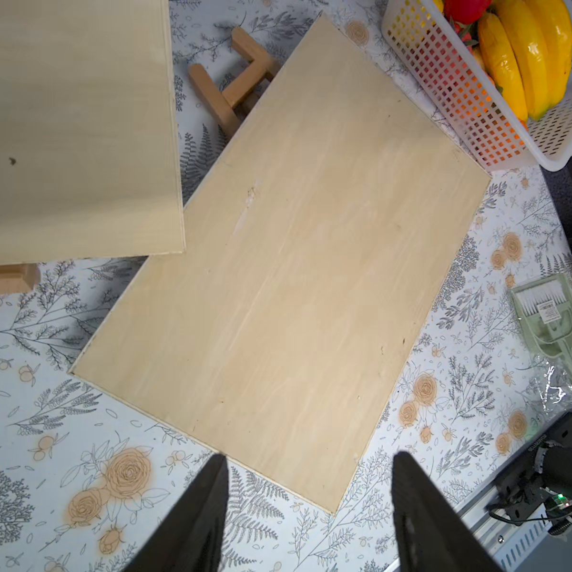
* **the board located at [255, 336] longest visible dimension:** 17.1 in
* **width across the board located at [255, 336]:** 11.3 in
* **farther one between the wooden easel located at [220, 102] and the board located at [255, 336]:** The wooden easel
